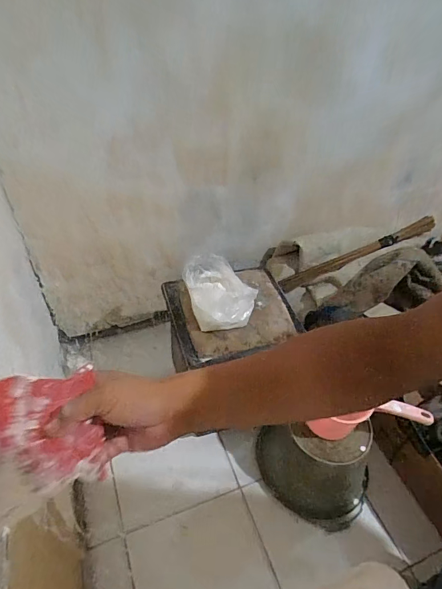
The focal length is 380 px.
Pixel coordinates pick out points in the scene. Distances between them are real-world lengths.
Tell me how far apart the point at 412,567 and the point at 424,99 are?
1214mm

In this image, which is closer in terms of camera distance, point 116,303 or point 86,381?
point 86,381

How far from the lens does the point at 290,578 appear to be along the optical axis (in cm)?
86.1

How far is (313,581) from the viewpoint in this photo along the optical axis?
854mm

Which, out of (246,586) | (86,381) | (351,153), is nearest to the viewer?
(86,381)

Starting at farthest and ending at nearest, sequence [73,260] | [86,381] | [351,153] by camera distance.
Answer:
[351,153] > [73,260] > [86,381]

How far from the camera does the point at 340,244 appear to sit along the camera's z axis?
4.054ft

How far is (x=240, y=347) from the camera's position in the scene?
824mm

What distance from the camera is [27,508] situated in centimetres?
31.2

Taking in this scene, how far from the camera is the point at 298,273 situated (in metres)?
1.197

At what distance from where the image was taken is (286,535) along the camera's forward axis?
3.007 ft

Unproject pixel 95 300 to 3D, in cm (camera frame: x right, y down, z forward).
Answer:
(-38.3, 1.8, 115.8)

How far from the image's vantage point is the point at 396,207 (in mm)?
1484

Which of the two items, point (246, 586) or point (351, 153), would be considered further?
point (351, 153)

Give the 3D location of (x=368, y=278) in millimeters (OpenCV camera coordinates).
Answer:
(372, -41, 955)

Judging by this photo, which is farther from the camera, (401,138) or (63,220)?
(401,138)

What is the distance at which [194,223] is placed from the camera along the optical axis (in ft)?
3.937

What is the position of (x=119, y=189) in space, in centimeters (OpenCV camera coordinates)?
(-27.0, -28.0, 100.9)

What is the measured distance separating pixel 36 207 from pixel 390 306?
3.160 feet

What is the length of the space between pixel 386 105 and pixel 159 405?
41.90 inches

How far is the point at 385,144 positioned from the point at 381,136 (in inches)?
1.95

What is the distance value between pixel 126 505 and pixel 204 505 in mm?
189

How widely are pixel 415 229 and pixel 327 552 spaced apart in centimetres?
95.9
